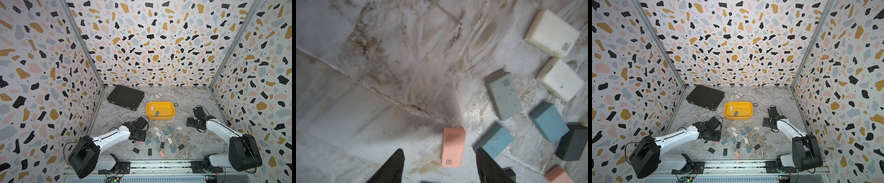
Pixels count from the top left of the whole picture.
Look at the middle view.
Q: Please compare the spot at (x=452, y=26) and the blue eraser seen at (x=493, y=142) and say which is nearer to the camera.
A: The spot at (x=452, y=26).
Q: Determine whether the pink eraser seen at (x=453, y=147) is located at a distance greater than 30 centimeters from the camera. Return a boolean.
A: False
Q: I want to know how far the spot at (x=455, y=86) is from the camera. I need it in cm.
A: About 11.1 centimeters.
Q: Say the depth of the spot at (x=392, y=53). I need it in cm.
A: About 10.0 centimeters.
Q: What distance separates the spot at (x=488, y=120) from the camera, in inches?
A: About 4.9 inches.
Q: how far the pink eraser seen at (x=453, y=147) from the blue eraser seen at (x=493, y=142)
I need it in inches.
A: About 1.9 inches.
